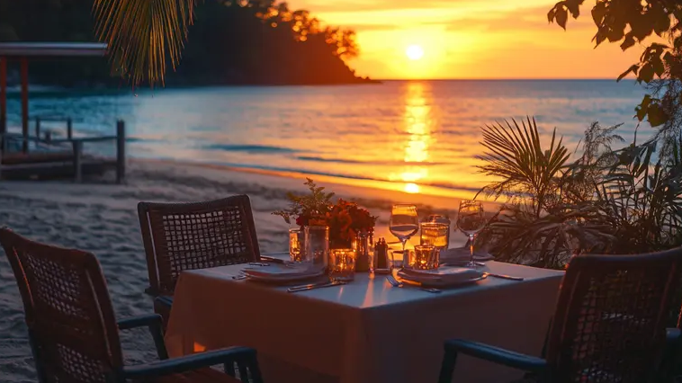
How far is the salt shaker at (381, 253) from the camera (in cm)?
334.8
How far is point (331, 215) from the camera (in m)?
3.293
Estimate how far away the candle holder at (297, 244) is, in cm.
343.6
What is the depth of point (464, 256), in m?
3.404
